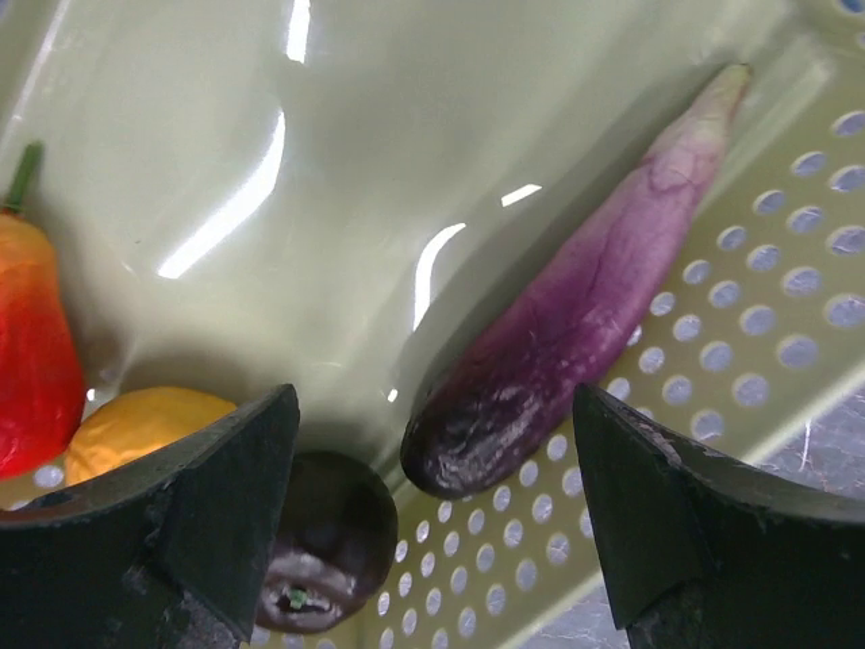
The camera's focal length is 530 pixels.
1. Between the dark purple eggplant at column 334, row 546 and the purple veggie at column 488, row 415, what's the distance?
1: 35mm
2: 70mm
2
2. how wide would u say the purple veggie at column 488, row 415 is
1: 33mm
2: 52mm
1
3. Find the depth of the purple veggie at column 488, row 415.
1: 173mm
2: 1635mm
3: 773mm
4: 366mm
1
4. The purple veggie at column 488, row 415 — how long is it?
1: 149mm
2: 75mm
1
